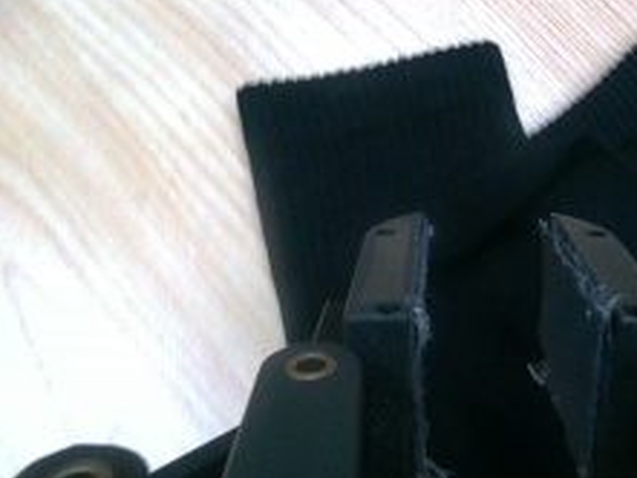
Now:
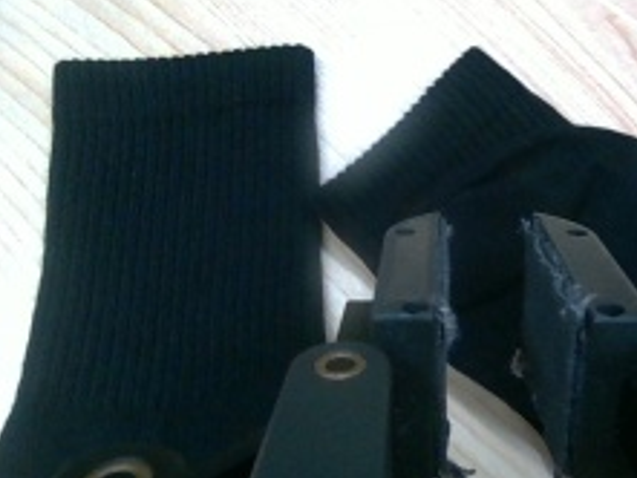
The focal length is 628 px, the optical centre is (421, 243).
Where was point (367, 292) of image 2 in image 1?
hidden
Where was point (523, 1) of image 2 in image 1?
out of view
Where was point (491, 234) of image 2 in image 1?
out of view
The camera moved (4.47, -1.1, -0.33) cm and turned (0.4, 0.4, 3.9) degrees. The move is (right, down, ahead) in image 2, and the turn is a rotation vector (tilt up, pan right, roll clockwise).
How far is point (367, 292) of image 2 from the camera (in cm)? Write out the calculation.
Same point in image 1: hidden, so can't triangulate
Estimated depth ≈ 16.7 cm
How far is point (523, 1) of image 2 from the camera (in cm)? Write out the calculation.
Same point in image 1: out of view, so can't triangulate
Estimated depth ≈ 20.4 cm
